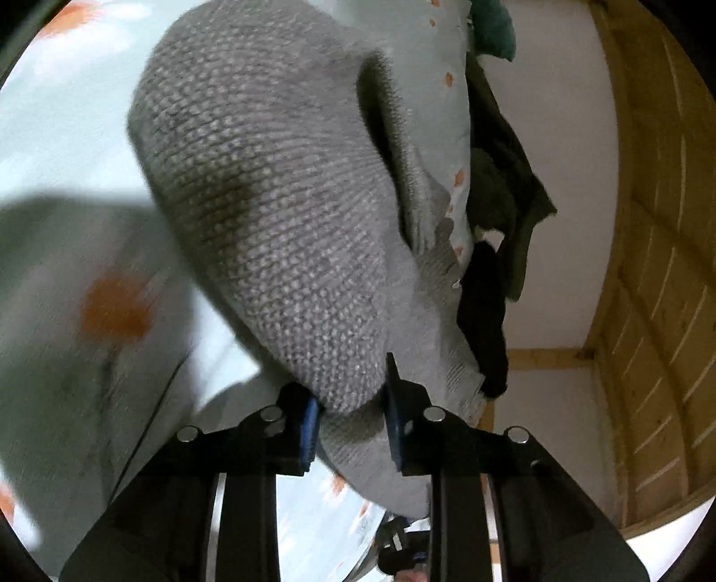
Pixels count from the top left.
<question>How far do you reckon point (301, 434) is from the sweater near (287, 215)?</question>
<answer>63 mm</answer>
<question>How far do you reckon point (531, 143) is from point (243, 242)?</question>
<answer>1217 mm</answer>
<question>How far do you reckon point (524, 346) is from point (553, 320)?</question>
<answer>256 mm</answer>
